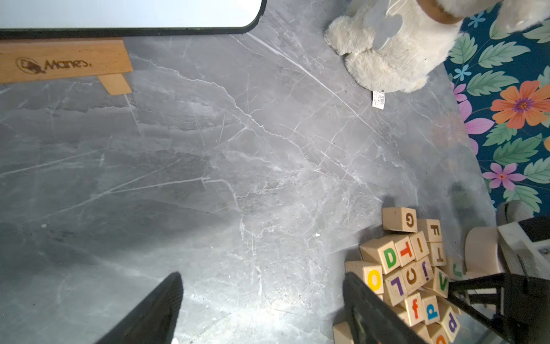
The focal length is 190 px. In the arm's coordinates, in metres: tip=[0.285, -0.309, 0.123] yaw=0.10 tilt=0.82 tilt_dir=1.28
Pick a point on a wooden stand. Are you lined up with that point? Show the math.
Wooden stand: at (44, 66)
Spot straight below the gripper: (224, 255)
Offset right in the image ~ -0.136 m
Offset up in the image ~ 0.121 m
Image right, in the arm's axes = (cos(yaw), sin(yaw)) = (cos(0.10), sin(0.10)) = (0.995, 0.100)
Image up, in the arm's axes = (-sin(yaw), cos(yaw)) = (-0.100, 0.995)
Move = offset right * image right + offset up * image up = -0.136 * (0.995, 0.100) + 0.121 * (-0.100, 0.995) = (-0.147, 0.107) m
Target = tip + move = (0.285, -0.309) + (-0.147, 0.107) = (0.138, -0.202) m
Length of the move = sqrt((-0.147)**2 + 0.107**2) = 0.182 m
Lined up (within 0.02 m)? 0.182 >= 0.02, so no
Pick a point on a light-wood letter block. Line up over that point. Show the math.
Light-wood letter block: at (398, 218)
Spot straight below the gripper: (224, 255)
Offset right in the image ~ 0.228 m
Offset up in the image ~ 0.038 m
Image right, in the arm's axes = (cos(yaw), sin(yaw)) = (cos(0.10), sin(0.10)) = (0.995, 0.100)
Image up, in the arm's axes = (-sin(yaw), cos(yaw)) = (-0.100, 0.995)
Move = offset right * image right + offset up * image up = 0.228 * (0.995, 0.100) + 0.038 * (-0.100, 0.995) = (0.223, 0.061) m
Target = tip + move = (0.285, -0.309) + (0.223, 0.061) = (0.508, -0.248) m
Length of the move = sqrt(0.223**2 + 0.061**2) = 0.231 m
Already lined up (within 0.02 m)? 0.231 >= 0.02, so no
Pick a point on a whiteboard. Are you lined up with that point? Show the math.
Whiteboard: at (52, 16)
Spot straight below the gripper: (224, 255)
Offset right in the image ~ -0.134 m
Offset up in the image ~ 0.150 m
Image right, in the arm's axes = (cos(yaw), sin(yaw)) = (cos(0.10), sin(0.10)) = (0.995, 0.100)
Image up, in the arm's axes = (-sin(yaw), cos(yaw)) = (-0.100, 0.995)
Move = offset right * image right + offset up * image up = -0.134 * (0.995, 0.100) + 0.150 * (-0.100, 0.995) = (-0.148, 0.136) m
Target = tip + move = (0.285, -0.309) + (-0.148, 0.136) = (0.137, -0.173) m
Length of the move = sqrt((-0.148)**2 + 0.136**2) = 0.201 m
Lined up (within 0.02 m)? 0.201 >= 0.02, so no
